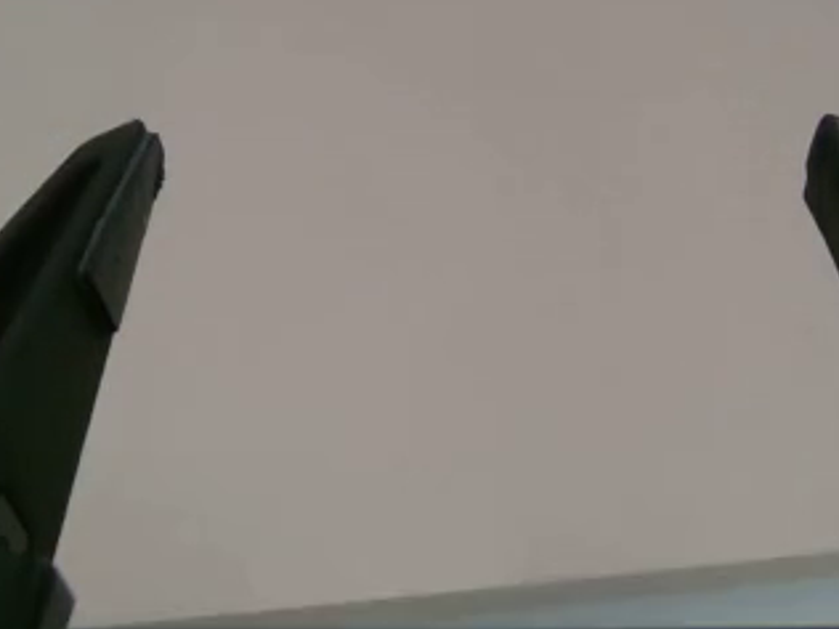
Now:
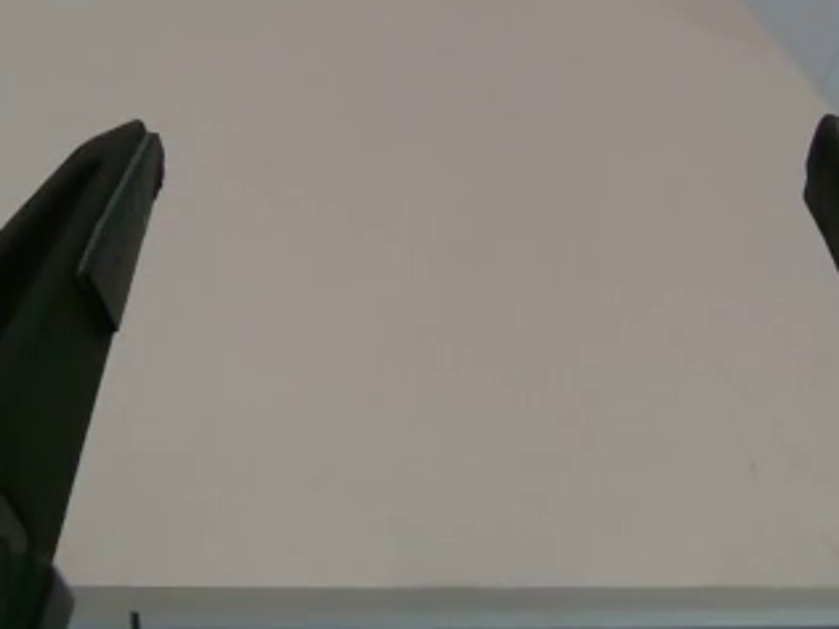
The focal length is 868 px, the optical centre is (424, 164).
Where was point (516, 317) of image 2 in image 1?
[596, 301]
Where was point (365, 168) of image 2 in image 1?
[426, 174]
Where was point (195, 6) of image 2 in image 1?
[240, 41]
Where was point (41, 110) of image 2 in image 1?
hidden
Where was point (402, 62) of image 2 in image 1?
[449, 63]
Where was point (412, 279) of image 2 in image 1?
[487, 278]
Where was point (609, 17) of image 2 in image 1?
out of view
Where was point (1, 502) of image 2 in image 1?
on the gripper
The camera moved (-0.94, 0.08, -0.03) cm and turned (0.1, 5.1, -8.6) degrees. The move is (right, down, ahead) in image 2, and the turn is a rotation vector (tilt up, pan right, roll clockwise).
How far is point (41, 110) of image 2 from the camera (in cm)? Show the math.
Match in image 1: hidden, so can't triangulate
Depth ≈ 46.9 cm
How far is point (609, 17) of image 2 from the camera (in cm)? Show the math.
Match in image 1: out of view, so can't triangulate
Depth ≈ 64.3 cm
